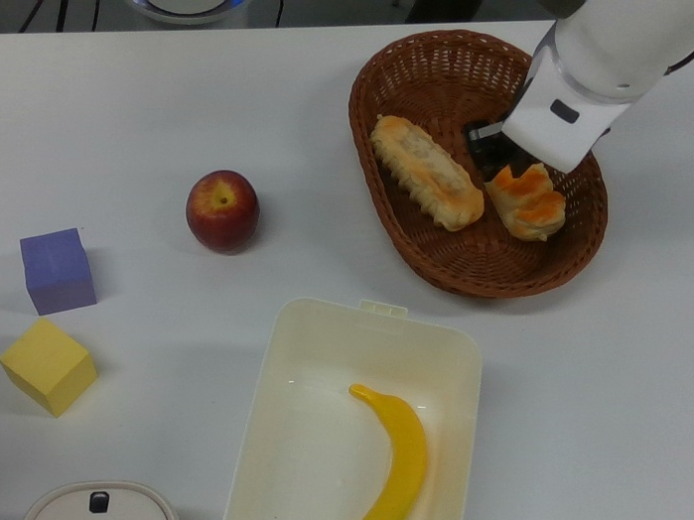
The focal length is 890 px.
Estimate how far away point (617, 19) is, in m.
0.583
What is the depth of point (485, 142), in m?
0.792
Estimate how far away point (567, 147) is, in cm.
66.5
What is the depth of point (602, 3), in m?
0.590
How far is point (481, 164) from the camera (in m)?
0.825
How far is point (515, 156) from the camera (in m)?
0.806
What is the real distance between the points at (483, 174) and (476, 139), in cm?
9.4
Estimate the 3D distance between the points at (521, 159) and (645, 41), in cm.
28.3
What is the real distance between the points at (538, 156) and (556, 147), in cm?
1.5
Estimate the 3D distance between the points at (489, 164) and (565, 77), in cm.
18.3
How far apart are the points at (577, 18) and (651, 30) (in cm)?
6.4
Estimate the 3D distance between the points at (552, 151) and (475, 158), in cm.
14.5
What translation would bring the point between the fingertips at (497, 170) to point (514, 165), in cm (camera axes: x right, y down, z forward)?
1.5, -0.4, -0.6
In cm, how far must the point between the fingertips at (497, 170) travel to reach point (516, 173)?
2.0
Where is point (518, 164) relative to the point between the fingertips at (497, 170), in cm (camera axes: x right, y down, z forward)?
1.6, -0.2, -1.6
